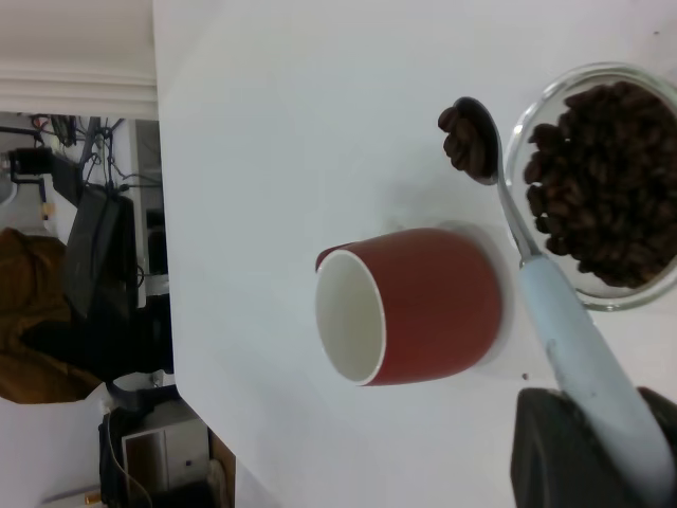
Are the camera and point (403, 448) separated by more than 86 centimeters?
No.

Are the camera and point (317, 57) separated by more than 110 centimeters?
No.

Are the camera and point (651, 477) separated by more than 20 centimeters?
No.

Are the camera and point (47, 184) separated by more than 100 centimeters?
Yes.

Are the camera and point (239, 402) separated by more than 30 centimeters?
Yes.

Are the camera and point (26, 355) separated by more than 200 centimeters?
Yes.

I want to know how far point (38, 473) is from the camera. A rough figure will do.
About 320 centimeters.

